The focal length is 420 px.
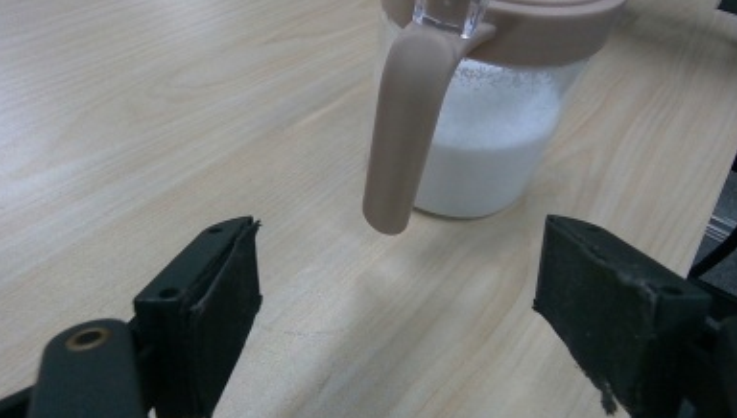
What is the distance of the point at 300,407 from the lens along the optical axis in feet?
0.43

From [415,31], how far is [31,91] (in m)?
0.22

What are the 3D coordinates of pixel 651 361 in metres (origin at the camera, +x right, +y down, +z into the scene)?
(0.046, 0.025, 0.068)

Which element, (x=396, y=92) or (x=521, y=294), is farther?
(x=521, y=294)

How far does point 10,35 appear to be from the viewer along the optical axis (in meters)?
0.25

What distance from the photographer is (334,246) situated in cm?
17.2

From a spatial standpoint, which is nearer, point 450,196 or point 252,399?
point 252,399

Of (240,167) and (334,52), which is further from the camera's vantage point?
(334,52)

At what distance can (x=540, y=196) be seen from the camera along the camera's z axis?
0.20 metres

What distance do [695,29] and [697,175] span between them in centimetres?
19.4

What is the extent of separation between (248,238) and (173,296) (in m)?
0.03

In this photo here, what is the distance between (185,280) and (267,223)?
107 millimetres

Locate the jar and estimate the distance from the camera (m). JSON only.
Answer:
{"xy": [496, 144], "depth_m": 0.153}

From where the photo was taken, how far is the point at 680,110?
258 millimetres

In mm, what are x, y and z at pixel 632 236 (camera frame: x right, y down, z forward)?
(119, 13, 188)

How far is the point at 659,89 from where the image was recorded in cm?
27.2

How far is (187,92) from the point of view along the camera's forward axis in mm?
229

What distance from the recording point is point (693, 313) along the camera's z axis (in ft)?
0.21
